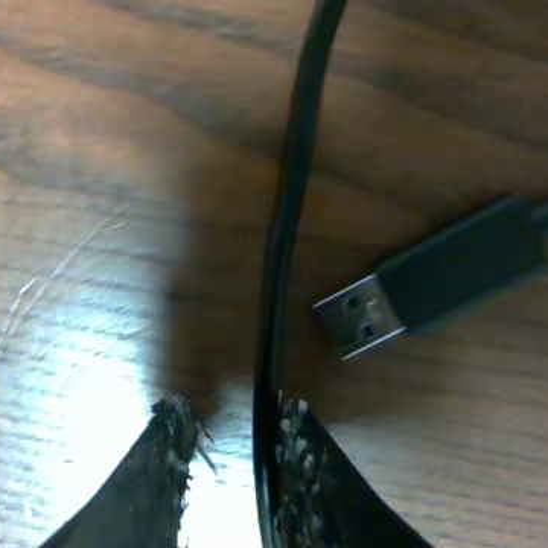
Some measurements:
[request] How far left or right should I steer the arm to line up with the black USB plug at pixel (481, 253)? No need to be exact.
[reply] Right by 0.05 m
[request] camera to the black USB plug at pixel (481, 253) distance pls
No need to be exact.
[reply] 0.09 m
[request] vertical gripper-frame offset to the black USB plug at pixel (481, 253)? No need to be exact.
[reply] Up by 0.04 m
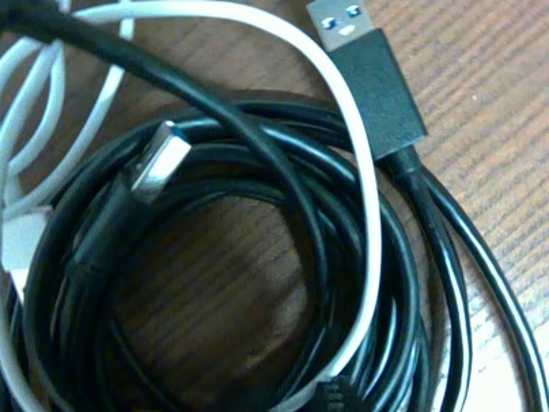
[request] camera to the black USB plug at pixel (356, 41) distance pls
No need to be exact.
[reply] 0.10 m
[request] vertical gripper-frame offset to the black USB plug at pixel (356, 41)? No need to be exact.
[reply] Up by 0.07 m
